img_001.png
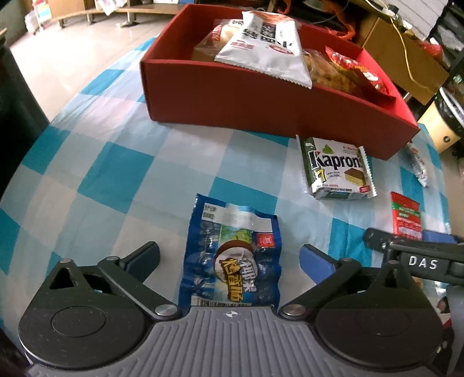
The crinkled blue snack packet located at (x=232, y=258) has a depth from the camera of 5.5 inches.
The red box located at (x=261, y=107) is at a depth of 6.7 inches.
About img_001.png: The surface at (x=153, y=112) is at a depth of 7.0 inches.
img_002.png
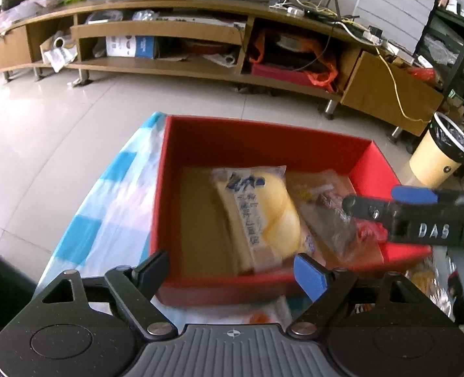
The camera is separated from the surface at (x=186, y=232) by 9.4 inches.
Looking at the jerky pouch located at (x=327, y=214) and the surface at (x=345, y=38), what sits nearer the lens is the jerky pouch located at (x=327, y=214).
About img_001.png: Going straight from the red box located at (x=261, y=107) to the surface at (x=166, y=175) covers 3.8 inches.
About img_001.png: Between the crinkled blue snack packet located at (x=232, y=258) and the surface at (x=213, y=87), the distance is 5.0 inches.
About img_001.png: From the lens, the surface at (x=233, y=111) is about 6.9 inches away.
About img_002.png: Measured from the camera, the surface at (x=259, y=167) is 11.1 inches away.
